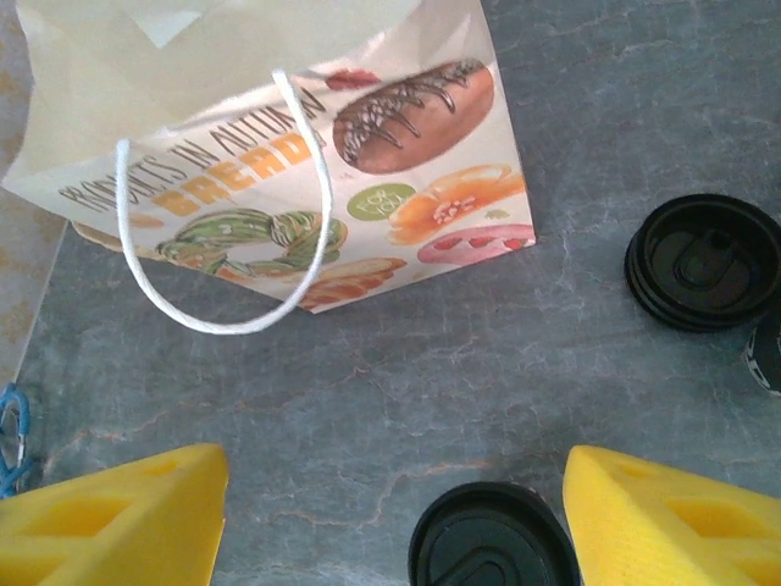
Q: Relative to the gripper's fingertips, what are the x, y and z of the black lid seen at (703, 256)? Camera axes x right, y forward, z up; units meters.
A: 0.206, 0.224, 0.057
